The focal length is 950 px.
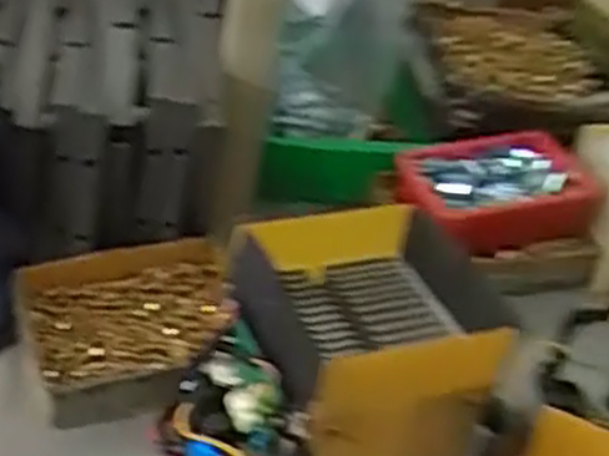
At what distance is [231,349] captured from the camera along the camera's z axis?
55.0 cm

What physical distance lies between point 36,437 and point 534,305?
432mm

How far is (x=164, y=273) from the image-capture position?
0.75m

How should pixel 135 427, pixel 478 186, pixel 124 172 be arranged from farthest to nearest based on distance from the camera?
pixel 478 186 → pixel 124 172 → pixel 135 427

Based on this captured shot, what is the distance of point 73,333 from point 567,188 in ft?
1.39

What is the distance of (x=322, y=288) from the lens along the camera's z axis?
580 mm

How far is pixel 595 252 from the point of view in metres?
0.83

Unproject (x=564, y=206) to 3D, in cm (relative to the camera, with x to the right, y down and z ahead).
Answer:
(21.3, -1.8, 81.9)

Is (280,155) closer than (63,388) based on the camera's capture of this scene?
No

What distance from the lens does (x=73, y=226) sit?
2.459ft

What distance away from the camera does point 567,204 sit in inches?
32.23

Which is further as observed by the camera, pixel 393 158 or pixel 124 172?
pixel 393 158

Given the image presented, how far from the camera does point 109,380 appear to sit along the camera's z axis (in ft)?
2.19

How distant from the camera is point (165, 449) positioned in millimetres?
626

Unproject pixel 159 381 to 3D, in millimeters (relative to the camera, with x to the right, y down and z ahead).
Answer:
(-101, 107, 655)

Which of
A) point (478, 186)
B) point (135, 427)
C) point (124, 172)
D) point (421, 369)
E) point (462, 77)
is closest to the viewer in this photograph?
point (421, 369)

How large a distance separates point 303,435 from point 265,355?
4.7 centimetres

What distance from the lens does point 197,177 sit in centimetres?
73.7

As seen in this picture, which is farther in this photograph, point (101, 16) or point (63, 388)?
point (101, 16)

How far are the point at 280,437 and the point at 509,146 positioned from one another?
1.357 feet

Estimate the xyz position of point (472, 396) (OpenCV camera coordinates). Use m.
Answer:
(0.092, 0.093, 0.542)

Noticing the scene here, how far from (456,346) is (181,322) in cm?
27.6

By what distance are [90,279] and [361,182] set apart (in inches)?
10.24
